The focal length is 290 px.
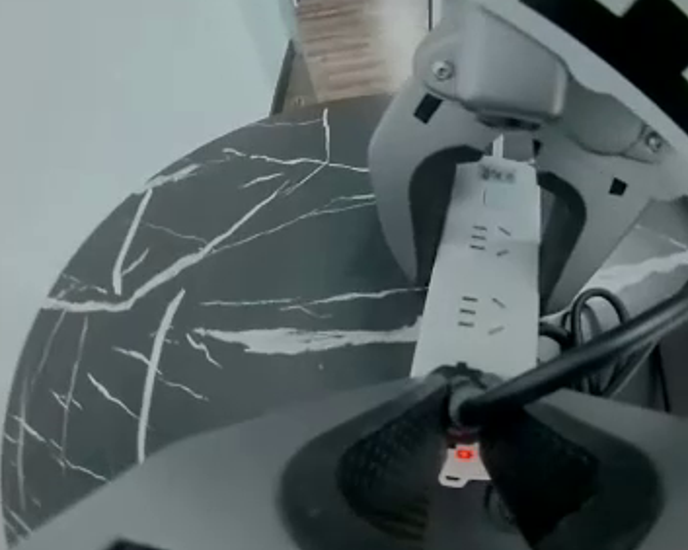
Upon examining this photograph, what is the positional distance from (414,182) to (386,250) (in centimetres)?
6.5

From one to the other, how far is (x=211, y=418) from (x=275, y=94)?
1520mm

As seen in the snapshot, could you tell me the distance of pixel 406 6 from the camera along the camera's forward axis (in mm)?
1766

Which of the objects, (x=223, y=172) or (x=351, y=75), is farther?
(x=351, y=75)

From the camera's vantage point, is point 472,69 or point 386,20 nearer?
point 472,69

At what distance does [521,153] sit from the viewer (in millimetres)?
189

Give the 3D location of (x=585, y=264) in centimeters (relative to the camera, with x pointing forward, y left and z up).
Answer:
(10.2, -10.7, 0.2)

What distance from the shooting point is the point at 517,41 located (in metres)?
0.050

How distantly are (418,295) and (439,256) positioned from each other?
3.1cm

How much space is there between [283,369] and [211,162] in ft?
0.641

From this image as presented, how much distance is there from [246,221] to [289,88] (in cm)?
158.8

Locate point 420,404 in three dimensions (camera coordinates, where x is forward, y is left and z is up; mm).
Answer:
(73, -18, -34)

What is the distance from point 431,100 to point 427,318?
9.4 cm

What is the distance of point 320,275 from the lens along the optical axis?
18.8cm

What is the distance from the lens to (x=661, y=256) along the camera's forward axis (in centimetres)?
12.8

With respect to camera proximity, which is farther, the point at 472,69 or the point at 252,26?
the point at 252,26

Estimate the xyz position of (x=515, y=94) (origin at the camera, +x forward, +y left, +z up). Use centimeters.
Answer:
(5.7, -4.1, 4.7)

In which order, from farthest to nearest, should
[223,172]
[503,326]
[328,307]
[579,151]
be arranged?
[223,172]
[328,307]
[503,326]
[579,151]

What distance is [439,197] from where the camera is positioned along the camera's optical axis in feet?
0.452

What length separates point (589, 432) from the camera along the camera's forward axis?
0.040 m

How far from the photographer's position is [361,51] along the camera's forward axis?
60.29 inches

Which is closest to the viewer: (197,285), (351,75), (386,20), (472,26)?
(472,26)

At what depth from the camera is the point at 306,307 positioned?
0.181 meters
